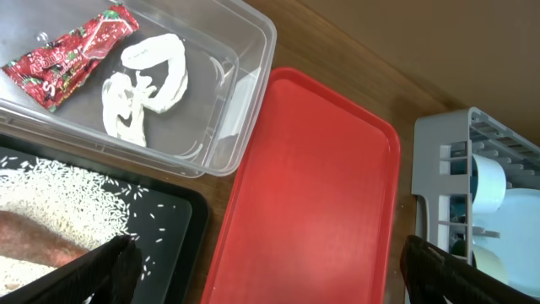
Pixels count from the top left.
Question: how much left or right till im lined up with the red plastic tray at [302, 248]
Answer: Looks like 4.7 cm right.

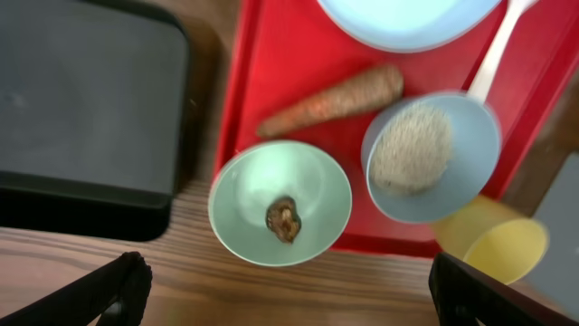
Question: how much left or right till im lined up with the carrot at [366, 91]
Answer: Looks like 6.1 cm right.

